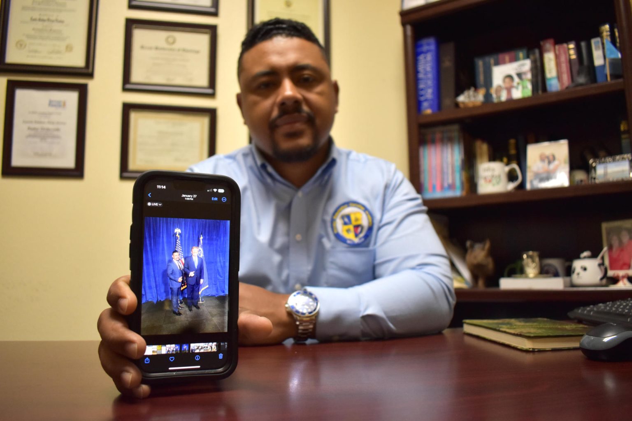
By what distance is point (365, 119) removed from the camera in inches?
67.5

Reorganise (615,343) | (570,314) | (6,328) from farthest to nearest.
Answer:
(6,328) → (570,314) → (615,343)

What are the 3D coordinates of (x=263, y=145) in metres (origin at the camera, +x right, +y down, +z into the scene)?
(-0.15, -0.19, 1.21)

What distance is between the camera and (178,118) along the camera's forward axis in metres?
1.55

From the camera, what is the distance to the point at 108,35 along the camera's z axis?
1.55 meters

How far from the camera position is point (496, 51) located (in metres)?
1.64

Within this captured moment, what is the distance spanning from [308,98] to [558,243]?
1.03m

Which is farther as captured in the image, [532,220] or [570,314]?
[532,220]

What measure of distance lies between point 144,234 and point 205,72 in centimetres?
135

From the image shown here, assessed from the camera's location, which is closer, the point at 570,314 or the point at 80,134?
the point at 570,314

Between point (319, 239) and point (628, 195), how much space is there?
38.0 inches

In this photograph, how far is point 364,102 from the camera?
1.72m

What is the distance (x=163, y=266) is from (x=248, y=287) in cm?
37

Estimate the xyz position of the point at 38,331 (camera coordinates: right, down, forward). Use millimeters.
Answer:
(-932, 405, 1404)

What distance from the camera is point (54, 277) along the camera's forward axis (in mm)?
1434

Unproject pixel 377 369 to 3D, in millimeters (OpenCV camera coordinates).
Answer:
(73, 187, 491)

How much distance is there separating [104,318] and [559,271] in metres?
1.39

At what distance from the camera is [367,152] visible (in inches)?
67.1

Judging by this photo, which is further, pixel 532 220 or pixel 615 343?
pixel 532 220

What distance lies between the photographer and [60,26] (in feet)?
4.99

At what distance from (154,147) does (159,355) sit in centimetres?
128

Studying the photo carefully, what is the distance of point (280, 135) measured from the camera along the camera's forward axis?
1.16m

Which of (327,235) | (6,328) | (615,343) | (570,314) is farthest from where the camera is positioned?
(6,328)
